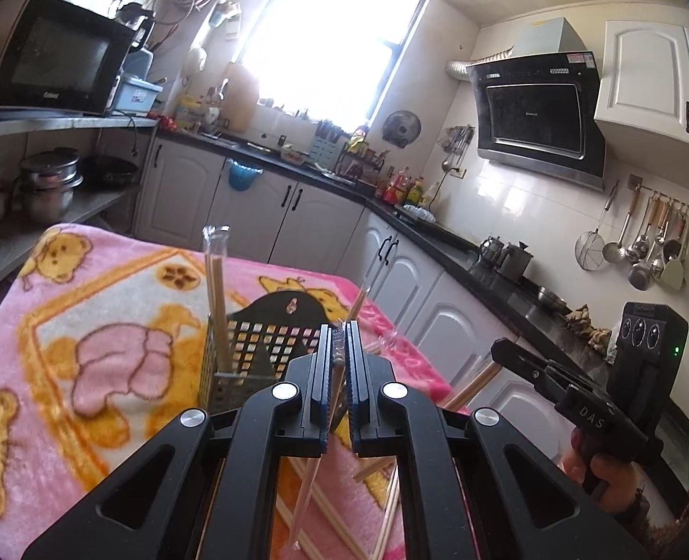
Q: Check which of the pink bear-print blanket located at (95, 343) and pixel (314, 119) is farther from the camera. Answer in a sentence.
A: From the camera's viewpoint, the farther of the pink bear-print blanket located at (95, 343) and pixel (314, 119) is pixel (314, 119).
Q: Which lies at the greater depth: pixel (428, 257) or pixel (134, 329)? Answer in a sentence.
A: Comparing pixel (428, 257) with pixel (134, 329), the object at greater depth is pixel (428, 257).
Q: Looking at this photo, what's the depth of pixel (103, 199)? Answer in a sentence.
A: The estimated depth of pixel (103, 199) from the camera is 35.1 inches.
Q: What is the distance between the camera and pixel (422, 349)? Answer in a sentence.
A: Pixel (422, 349) appears at a camera distance of 38.1 inches.
Q: Work out how far pixel (103, 199) is from the pink bear-print blanket located at (95, 343). Answer in a sentence.
A: The actual distance between pixel (103, 199) and the pink bear-print blanket located at (95, 343) is close to 39.7 inches.
